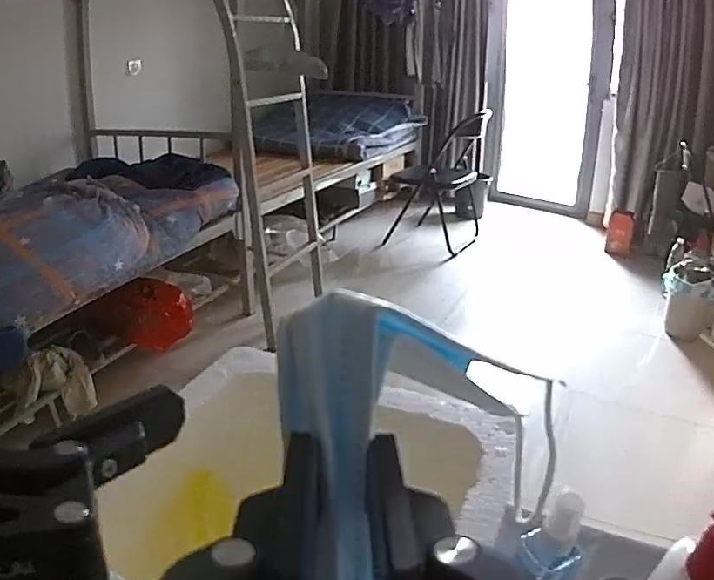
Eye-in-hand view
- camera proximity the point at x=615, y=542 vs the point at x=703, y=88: The point at x=615, y=542.
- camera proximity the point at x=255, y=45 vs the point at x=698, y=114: The point at x=255, y=45.
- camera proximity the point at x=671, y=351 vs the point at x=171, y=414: The point at x=171, y=414.
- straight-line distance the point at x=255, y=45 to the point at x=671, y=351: 2.1 m.
